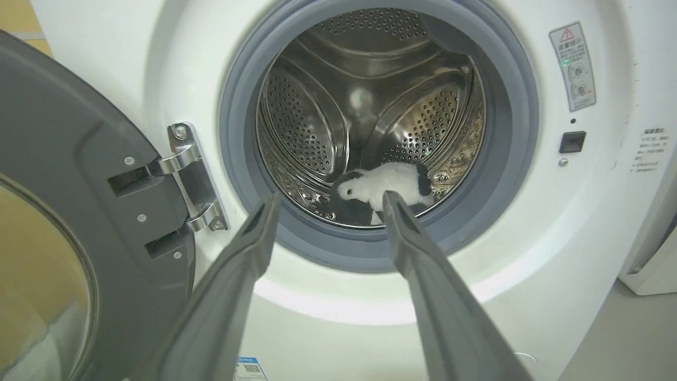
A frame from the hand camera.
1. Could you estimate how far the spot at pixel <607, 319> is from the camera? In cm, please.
53.3cm
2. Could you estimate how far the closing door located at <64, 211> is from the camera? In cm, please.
20.7cm
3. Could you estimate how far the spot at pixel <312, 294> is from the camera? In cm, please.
38.6cm
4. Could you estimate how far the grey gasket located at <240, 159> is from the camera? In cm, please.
29.5cm
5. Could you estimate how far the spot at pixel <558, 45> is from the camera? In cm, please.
21.7cm
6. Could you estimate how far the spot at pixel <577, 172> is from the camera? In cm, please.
26.7cm
